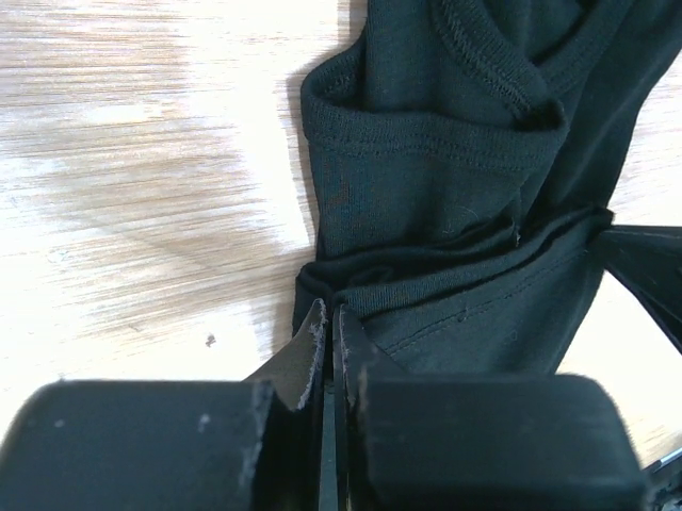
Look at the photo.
distance from camera to pixel (x=350, y=217): 147 mm
depth reading for pixel (x=436, y=230): 156 mm
pixel (x=66, y=187) distance from pixel (x=661, y=310): 225 mm
range to pixel (x=661, y=310): 174 mm
